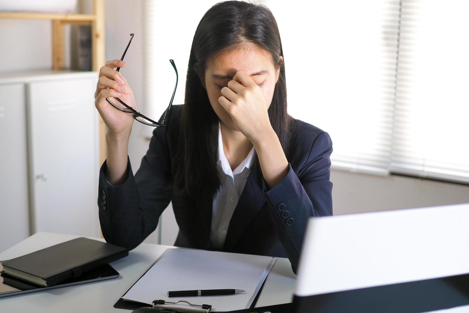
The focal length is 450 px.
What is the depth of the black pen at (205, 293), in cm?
93.4
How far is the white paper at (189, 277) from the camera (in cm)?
102.4
